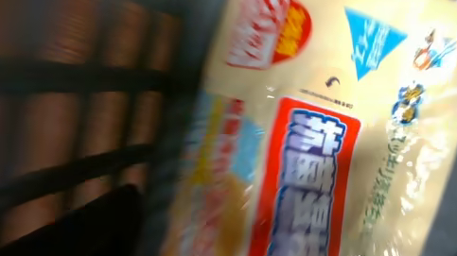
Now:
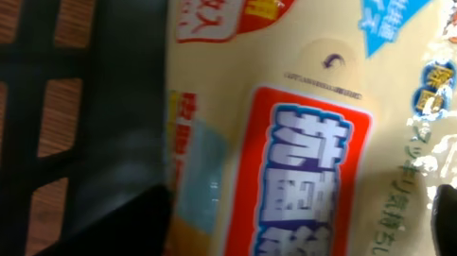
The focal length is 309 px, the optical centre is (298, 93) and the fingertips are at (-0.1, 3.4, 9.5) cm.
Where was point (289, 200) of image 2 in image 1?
[301, 173]
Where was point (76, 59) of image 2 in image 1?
[159, 78]
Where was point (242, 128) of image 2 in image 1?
[270, 123]
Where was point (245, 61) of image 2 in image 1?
[274, 81]
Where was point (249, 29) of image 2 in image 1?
[277, 61]
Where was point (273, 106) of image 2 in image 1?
[291, 110]
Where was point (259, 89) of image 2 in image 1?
[282, 98]
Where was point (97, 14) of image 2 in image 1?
[175, 48]
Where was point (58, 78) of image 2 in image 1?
[147, 91]
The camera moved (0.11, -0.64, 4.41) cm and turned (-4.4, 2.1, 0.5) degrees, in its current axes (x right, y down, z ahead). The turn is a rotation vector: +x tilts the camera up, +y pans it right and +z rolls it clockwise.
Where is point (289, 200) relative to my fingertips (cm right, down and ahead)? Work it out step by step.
Same point in image 1: (301, 173)
Lens distortion: small
Corrected for the turn = (301, 173) rotated by (4.4, -2.1, -0.5) degrees = (290, 148)
Disparity in y = 148 - 200 = -52 px
Pixels from centre = 148 - 93 = 55 px
Depth = (focal length * move down - pixels from centre * move ahead) / disparity = (309 * (-0.64) - 55 * 4.41) / (-52) = (-197.76 - 242.55) / (-52) = -440.31 / (-52) = 8.5 cm
Right of the camera = (x - centre x) * depth / focal length = (289 - 298) * 8.5 / 309 = -0.2 cm
Down from the camera = (y - centre y) * depth / focal length = (200 - 93) * 8.5 / 309 = 2.9 cm
Offset = (right, down, depth) - fingertips = (-0.2, 2.9, 8.5) - (-0.1, 3.4, 9.5) = (-0.1, -0.5, -1.0) cm
Between the fingers? yes
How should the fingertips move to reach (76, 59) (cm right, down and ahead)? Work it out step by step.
Same point in image 1: (159, 78)
Lens distortion: small
Corrected for the turn = (159, 78) rotated by (4.4, -2.1, -0.5) degrees = (144, 55)
Disparity in x = 144 - 76 = 68 px
Pixels from centre = 144 - 298 = -154 px
Depth = (focal length * move right - pixels from centre * move ahead) / disparity = (309 * 0.11 - (-154) * 4.41) / 68 = (33.99 - (-679.14)) / 68 = 713.13 / 68 = 10.5 cm
Right of the camera: about -7.7 cm
Down from the camera: about -1.2 cm
Offset = (right, down, depth) - fingertips = (-7.7, -1.2, 10.5) - (-0.1, 3.4, 9.5) = (-7.6, -4.6, 1.0) cm
Between the fingers? no
